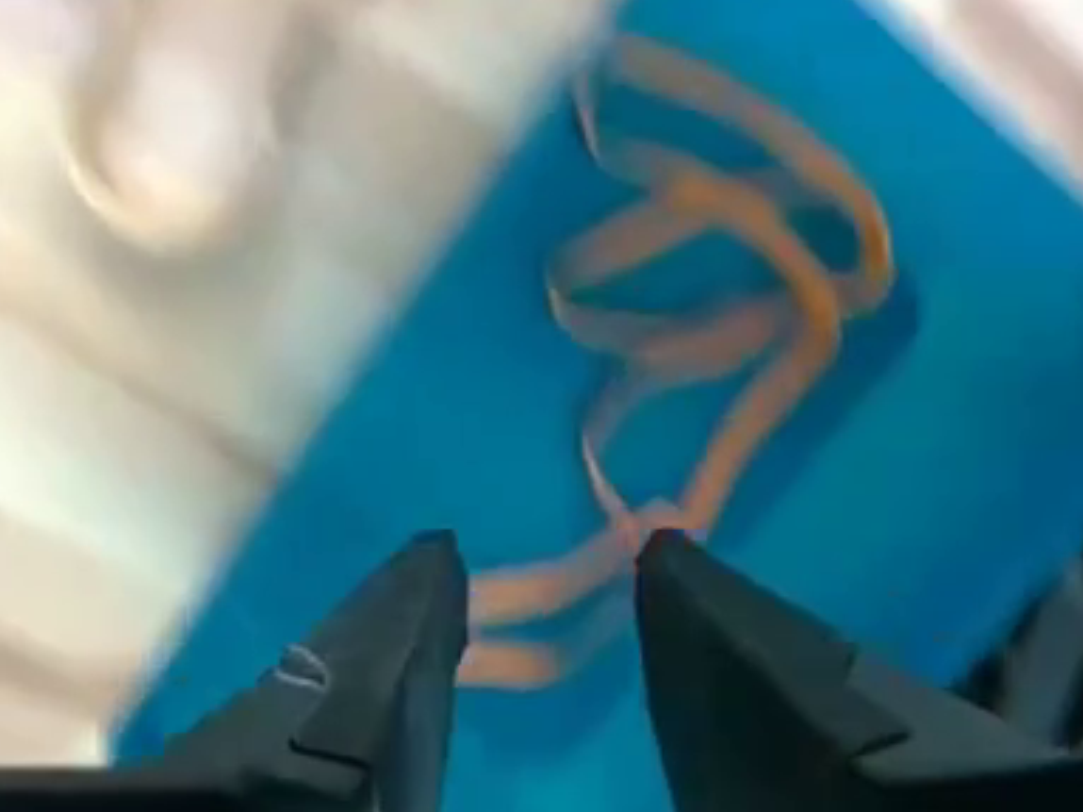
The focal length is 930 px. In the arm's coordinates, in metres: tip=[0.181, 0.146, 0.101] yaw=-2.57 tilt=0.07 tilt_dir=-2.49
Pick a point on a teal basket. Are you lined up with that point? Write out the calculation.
Teal basket: pixel (934, 456)
Going straight down, the gripper lands at: (491, 333)
Gap right in the picture: about 0.111 m
Gap up in the picture: about -0.032 m
Picture right, in the arm's axes = (cos(yaw), sin(yaw)) = (cos(-2.57), sin(-2.57)) = (-0.841, -0.541)
Picture up, in the arm's axes = (-sin(yaw), cos(yaw)) = (0.541, -0.841)
Move = gap right * picture right + gap up * picture up = 0.111 * (-0.841, -0.541) + (-0.032) * (0.541, -0.841) = (-0.111, -0.033) m
Target = tip + move = (0.181, 0.146) + (-0.111, -0.033) = (0.070, 0.113) m
Distance to move = sqrt((-0.111)^2 + (-0.033)^2) = 0.116 m
Lined up (within 0.02 m)? 0.116 >= 0.02, so no
